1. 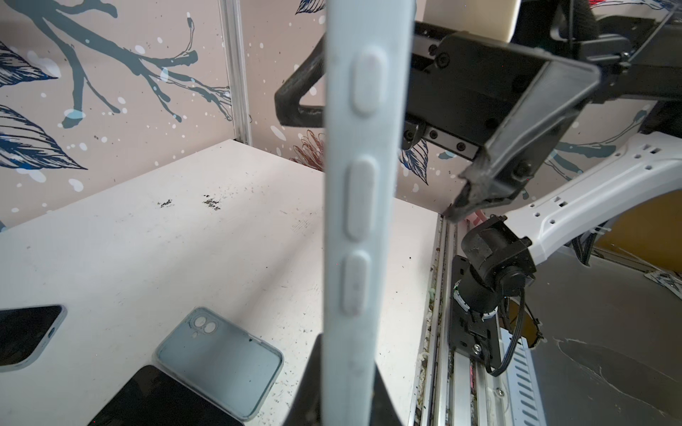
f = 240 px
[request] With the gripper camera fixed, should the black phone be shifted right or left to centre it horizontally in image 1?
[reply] right
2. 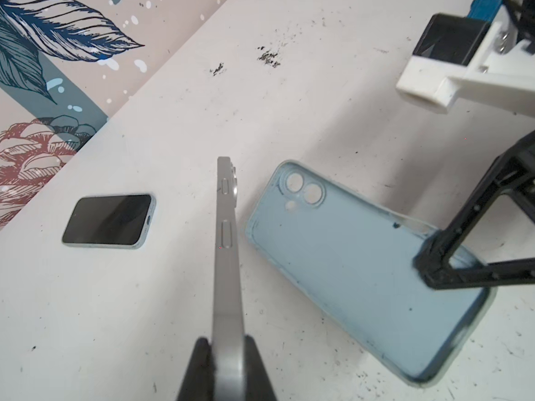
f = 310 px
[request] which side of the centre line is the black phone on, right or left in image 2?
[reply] left
